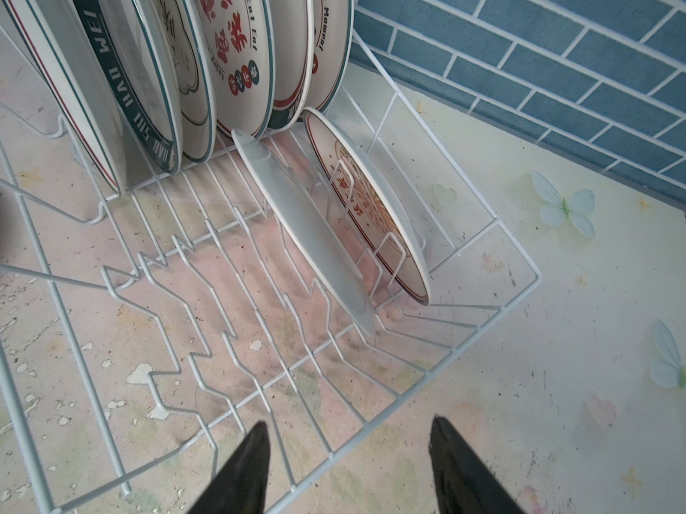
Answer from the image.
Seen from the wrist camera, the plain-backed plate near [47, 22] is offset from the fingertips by 16.4 cm to the left.
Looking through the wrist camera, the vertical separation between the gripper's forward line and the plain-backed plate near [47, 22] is 13.0 cm up.
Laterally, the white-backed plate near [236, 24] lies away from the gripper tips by 9.4 cm to the left.
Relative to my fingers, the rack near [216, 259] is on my left.
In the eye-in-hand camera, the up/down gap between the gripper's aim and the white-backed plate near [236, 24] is 15.3 cm up.
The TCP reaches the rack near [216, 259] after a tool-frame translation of 13.5 cm to the left, 4.2 cm down and 21.8 cm forward.
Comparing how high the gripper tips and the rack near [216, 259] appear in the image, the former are lower.
